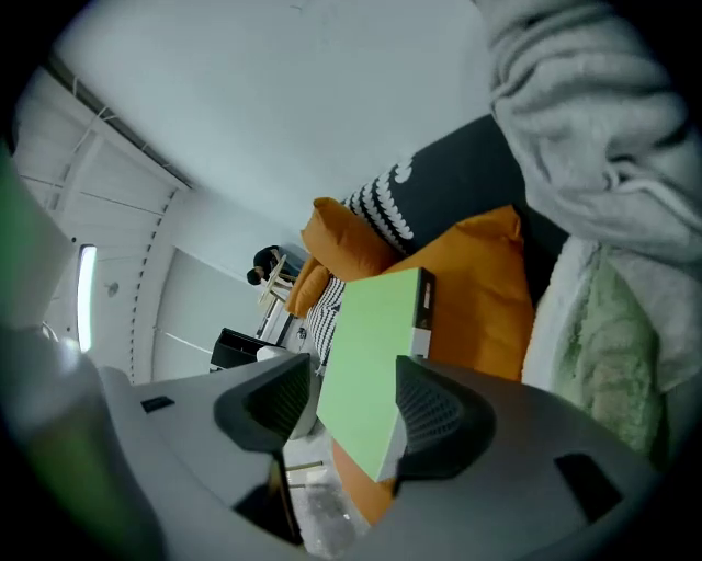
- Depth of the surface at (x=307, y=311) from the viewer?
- Around 1107 millimetres.
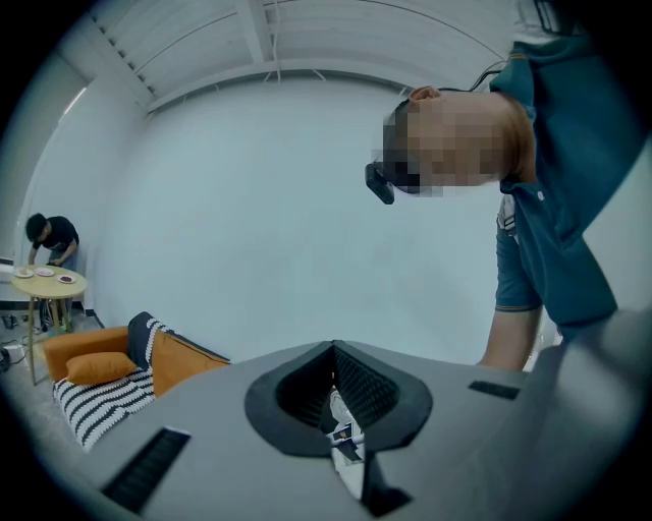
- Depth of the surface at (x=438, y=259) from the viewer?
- Around 633 millimetres.
